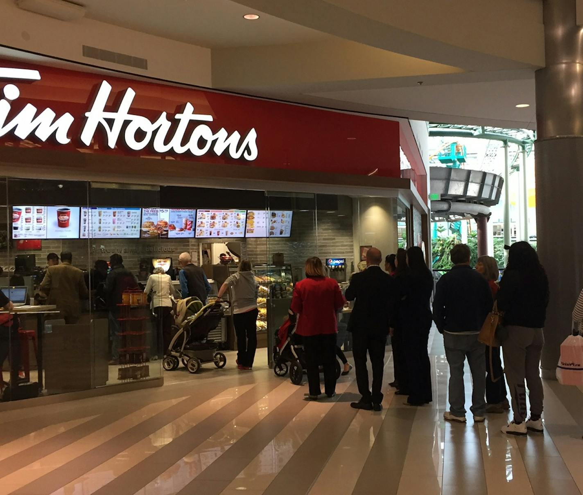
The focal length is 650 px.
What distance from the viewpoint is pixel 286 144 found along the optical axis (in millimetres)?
9398

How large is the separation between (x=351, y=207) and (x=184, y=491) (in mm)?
6327

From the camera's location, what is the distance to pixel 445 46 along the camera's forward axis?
669 cm

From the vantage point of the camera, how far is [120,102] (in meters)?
7.73

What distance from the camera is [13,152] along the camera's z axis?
668 centimetres

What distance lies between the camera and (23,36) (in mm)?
6750

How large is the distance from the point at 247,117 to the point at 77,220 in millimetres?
2893

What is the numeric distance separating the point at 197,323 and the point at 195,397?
1738mm

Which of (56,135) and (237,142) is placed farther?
(237,142)

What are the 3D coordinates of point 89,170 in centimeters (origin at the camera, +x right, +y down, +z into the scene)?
(-223, -85, 725)

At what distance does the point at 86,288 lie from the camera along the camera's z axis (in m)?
7.33

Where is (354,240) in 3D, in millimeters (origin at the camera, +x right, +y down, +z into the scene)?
(959, -106, 9984)

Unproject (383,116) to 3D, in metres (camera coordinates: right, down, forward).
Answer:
(1.51, -2.16, 10.78)

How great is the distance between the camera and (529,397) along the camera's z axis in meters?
5.39

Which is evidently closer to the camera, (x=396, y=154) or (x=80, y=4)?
(x=80, y=4)

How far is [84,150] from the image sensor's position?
24.4ft

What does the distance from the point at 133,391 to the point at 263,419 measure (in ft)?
7.34

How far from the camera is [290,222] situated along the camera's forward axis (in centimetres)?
923

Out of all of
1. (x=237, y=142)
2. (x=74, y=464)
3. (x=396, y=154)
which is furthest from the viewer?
(x=396, y=154)

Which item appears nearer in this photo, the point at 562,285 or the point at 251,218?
the point at 562,285

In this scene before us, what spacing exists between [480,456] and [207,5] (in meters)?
5.21

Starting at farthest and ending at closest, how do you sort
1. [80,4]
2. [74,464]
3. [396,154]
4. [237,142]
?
[396,154]
[237,142]
[80,4]
[74,464]

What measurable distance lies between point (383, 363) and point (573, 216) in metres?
3.02
